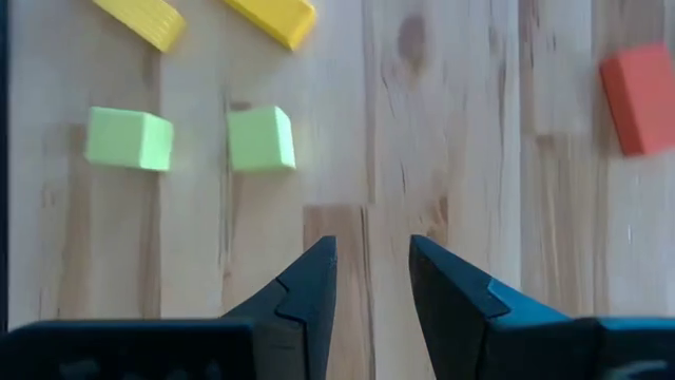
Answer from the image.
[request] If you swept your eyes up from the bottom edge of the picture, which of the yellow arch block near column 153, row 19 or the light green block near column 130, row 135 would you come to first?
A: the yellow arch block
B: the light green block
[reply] B
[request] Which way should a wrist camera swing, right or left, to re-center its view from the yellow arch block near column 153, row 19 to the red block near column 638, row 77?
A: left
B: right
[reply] B
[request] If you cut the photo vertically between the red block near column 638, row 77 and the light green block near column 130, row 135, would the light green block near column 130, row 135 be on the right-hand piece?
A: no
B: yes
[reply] A
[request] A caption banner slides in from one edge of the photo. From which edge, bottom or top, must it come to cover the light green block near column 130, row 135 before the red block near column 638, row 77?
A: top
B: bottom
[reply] B
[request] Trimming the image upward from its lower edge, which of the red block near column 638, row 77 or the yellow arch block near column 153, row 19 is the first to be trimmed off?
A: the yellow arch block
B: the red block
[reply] B
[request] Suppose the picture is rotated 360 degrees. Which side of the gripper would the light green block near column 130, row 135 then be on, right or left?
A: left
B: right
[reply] A
